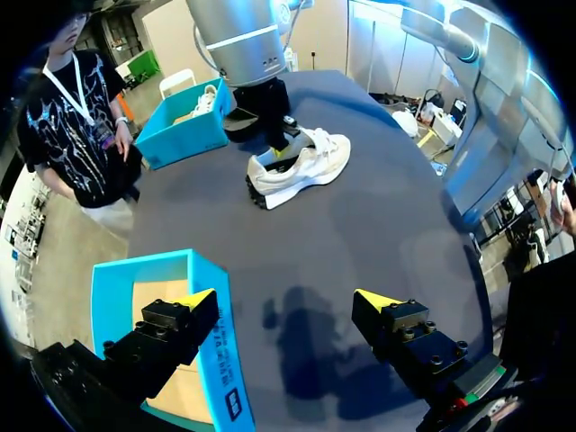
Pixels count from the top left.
how far away is the spot at x=219, y=79 from the camera in this shot
Answer in m. -> 0.617 metres
how far away is the spot at x=419, y=129 from the camera in this shot
Answer in m. -> 1.743 metres
how far away is the spot at x=174, y=196 from the camera in this shot
Answer in m. -> 0.488 metres
how far away is the spot at x=347, y=262 from the camera in this shot
Answer in m. -> 0.364 metres
how far away is the spot at x=391, y=259 from the camera in this shot
Answer in m. -> 0.354 metres
how far away is the spot at x=394, y=77 from the camera in this shot
Answer in m. -> 1.689 metres
How much distance separates the camera from the spot at x=256, y=344? Answer in m. -> 0.302 metres
